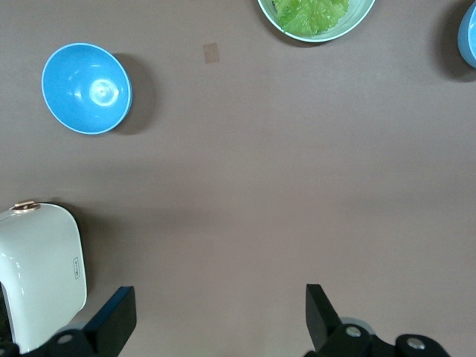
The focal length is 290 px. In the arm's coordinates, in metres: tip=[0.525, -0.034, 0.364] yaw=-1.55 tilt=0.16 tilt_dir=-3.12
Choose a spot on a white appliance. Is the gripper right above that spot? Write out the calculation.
White appliance: pixel (42, 263)
Spot straight below the gripper: (234, 165)
Error right in the image ≈ -0.298 m
Error up in the image ≈ -0.125 m
Image right, in the arm's axes = (cos(yaw), sin(yaw)) = (cos(-1.55), sin(-1.55)) = (0.021, -1.000)
Image up, in the arm's axes = (-sin(yaw), cos(yaw)) = (1.000, 0.021)
Move = error right · image right + error up · image up = -0.298 · (0.021, -1.000) + (-0.125) · (1.000, 0.021) = (-0.131, 0.295) m
New position = tip + move = (0.525, -0.034) + (-0.131, 0.295) = (0.394, 0.261) m
Length of the move = √((-0.131)² + 0.295²) = 0.323 m
Lined up (within 0.02 m)? 0.323 ≥ 0.02, so no
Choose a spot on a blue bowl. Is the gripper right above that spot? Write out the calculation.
Blue bowl: pixel (86, 88)
Spot straight below the gripper: (234, 165)
Error right in the image ≈ -0.242 m
Error up in the image ≈ 0.137 m
Image right, in the arm's axes = (cos(yaw), sin(yaw)) = (cos(-1.55), sin(-1.55)) = (0.021, -1.000)
Image up, in the arm's axes = (-sin(yaw), cos(yaw)) = (1.000, 0.021)
Move = error right · image right + error up · image up = -0.242 · (0.021, -1.000) + 0.137 · (1.000, 0.021) = (0.132, 0.245) m
New position = tip + move = (0.525, -0.034) + (0.132, 0.245) = (0.657, 0.211) m
Length of the move = √(0.132² + 0.245²) = 0.278 m
Lined up (within 0.02 m)? 0.278 ≥ 0.02, so no
